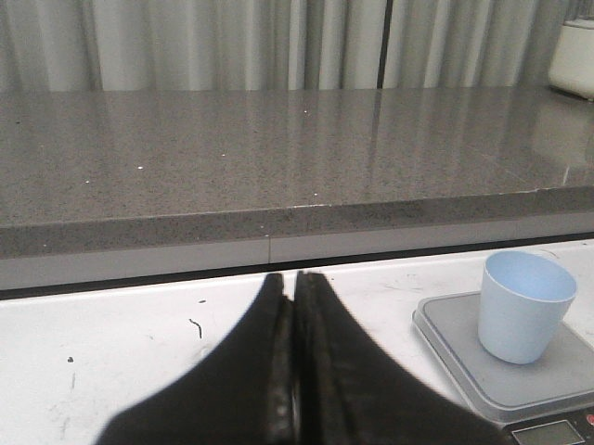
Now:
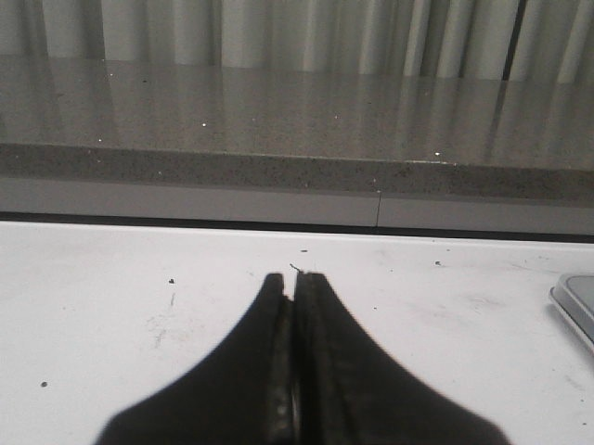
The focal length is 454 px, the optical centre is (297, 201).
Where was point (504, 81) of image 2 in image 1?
[378, 90]
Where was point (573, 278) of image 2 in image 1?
[428, 303]
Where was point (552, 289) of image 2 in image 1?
[414, 313]
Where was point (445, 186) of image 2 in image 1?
[325, 224]
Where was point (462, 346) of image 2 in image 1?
hidden
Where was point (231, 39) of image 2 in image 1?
[110, 63]
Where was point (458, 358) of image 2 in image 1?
hidden
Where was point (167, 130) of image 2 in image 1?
[48, 194]
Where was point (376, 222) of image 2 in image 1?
[268, 260]
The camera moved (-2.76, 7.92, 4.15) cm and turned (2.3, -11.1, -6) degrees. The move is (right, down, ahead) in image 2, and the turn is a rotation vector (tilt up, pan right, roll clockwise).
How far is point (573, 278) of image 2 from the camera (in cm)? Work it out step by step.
Same point in image 1: (428, 303)
Lens distortion: small
With the camera's turn undone = (428, 303) rotated by (-2.3, 11.1, 6) degrees = (518, 350)
Disparity in y = 350 - 278 = 72 px
Pixels from centre = 350 - 201 = 149 px
Depth = (focal length × move down - pixels from centre × move ahead) / disparity = (454 × 7.92 - 149 × 4.15) / 72 = (3595.68 - 618.35) / 72 = 2977.33 / 72 = 41.4 cm
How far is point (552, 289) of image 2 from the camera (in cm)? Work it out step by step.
Same point in image 1: (414, 313)
Lens distortion: small
With the camera's turn undone = (414, 313) rotated by (-2.3, 11.1, 6) degrees = (501, 359)
Disparity in y = 359 - 289 = 70 px
Pixels from centre = 359 - 201 = 158 px
Depth = (focal length × move down - pixels from centre × move ahead) / disparity = (454 × 7.92 - 158 × 4.15) / 70 = (3595.68 - 655.7) / 70 = 2939.98 / 70 = 42.0 cm
